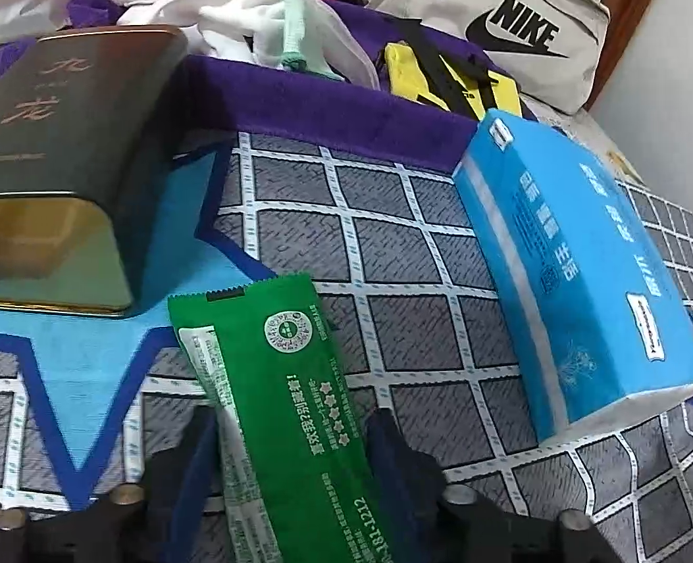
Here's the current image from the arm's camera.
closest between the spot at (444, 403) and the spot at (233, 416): The spot at (233, 416)
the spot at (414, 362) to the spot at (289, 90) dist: 5.5 inches
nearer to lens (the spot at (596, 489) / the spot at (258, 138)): The spot at (596, 489)
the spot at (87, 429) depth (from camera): 3.9 inches
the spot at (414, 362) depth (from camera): 6.0 inches
